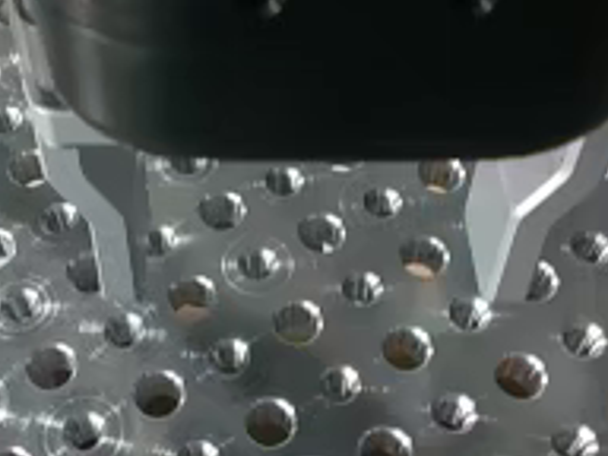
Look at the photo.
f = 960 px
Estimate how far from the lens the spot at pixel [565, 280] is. 18.2 centimeters.
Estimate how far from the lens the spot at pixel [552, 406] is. 16.9 centimeters.
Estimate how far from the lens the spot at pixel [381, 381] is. 17.0 centimeters.
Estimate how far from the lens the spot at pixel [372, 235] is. 18.6 centimeters.
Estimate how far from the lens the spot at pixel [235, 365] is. 17.2 centimeters.
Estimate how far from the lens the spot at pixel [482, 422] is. 16.7 centimeters.
